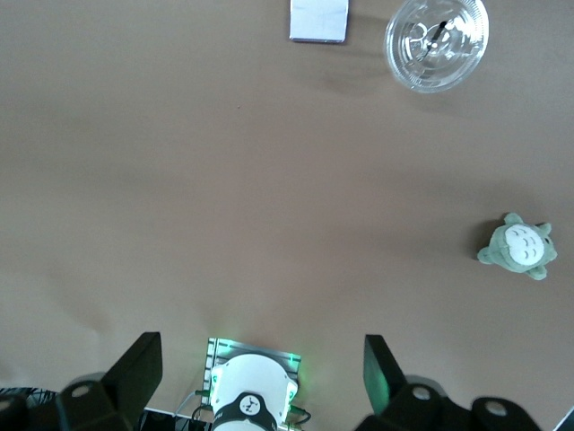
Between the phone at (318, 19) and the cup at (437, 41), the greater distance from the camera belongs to the phone.
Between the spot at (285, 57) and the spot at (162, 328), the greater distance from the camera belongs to the spot at (162, 328).
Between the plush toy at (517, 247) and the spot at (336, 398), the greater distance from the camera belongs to the spot at (336, 398).
